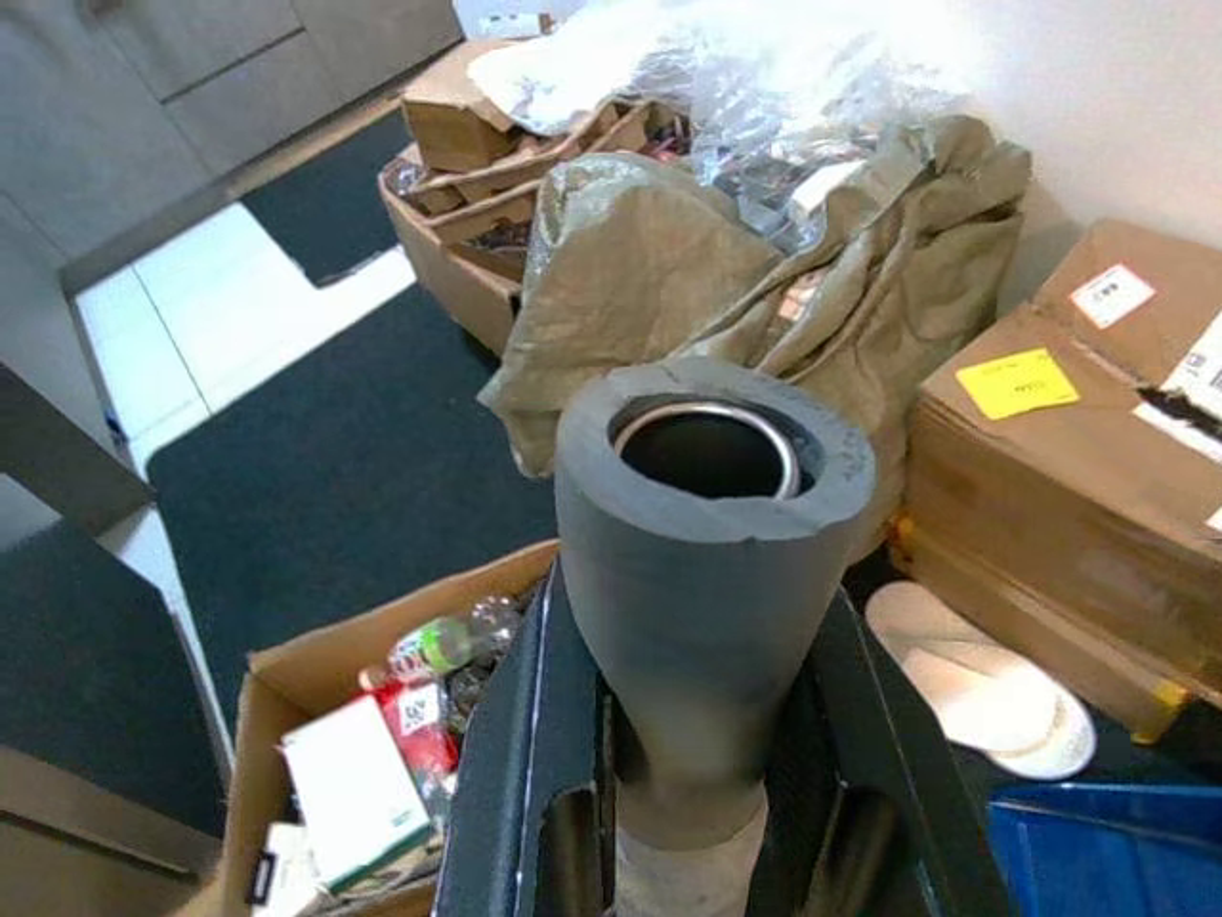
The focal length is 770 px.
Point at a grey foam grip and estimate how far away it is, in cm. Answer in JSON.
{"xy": [642, 554], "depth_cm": 6.0}
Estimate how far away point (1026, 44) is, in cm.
75.8
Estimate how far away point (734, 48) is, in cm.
95.2
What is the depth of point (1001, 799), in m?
0.761
